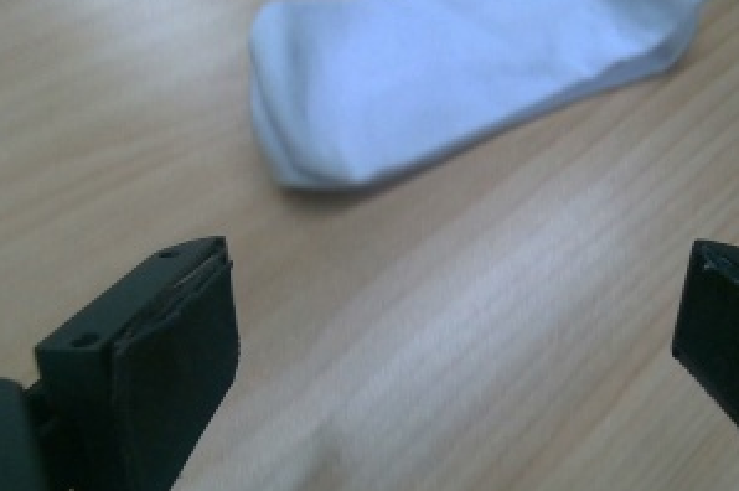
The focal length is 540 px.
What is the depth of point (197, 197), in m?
0.18
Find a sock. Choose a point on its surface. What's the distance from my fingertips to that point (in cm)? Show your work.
Where the fingertips would meet: at (469, 290), depth ≈ 11.2 cm
Sock: at (405, 68), depth ≈ 20.2 cm
Ahead = object depth − fingertip depth = 20.2 − 11.2 = 9.0 cm
Right of the fingertips ≈ -1.6 cm
Down from the fingertips ≈ -8.2 cm
Distance = √(ahead² + right² + down²) = √(9.0² + (-1.6)² + (-8.2)²) = 12.3 cm
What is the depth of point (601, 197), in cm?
18.7
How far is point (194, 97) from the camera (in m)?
0.20
